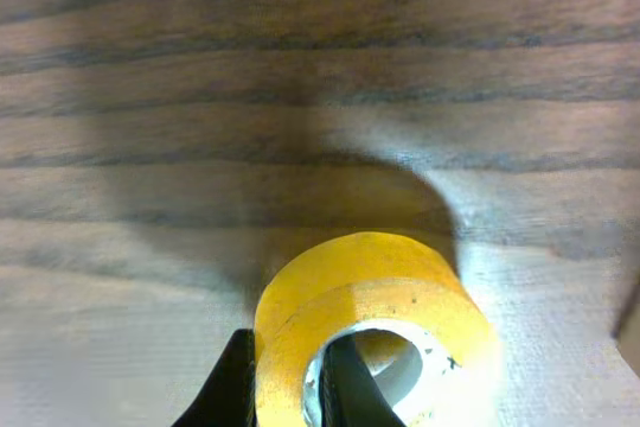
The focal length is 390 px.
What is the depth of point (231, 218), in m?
0.09
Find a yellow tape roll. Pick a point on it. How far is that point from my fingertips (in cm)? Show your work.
Where the fingertips would meet: at (278, 350), depth ≈ 9.5 cm
Yellow tape roll: at (370, 280), depth ≈ 7.1 cm
Ahead = object depth - fingertip depth = 7.1 - 9.5 = -2.4 cm
Right of the fingertips ≈ 1.7 cm
Down from the fingertips ≈ -2.1 cm
Straight-line distance = √(ahead² + right² + down²) = √((-2.4)² + 1.7² + (-2.1)²) = 3.6 cm
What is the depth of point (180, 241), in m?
0.09
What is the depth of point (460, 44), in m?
0.07
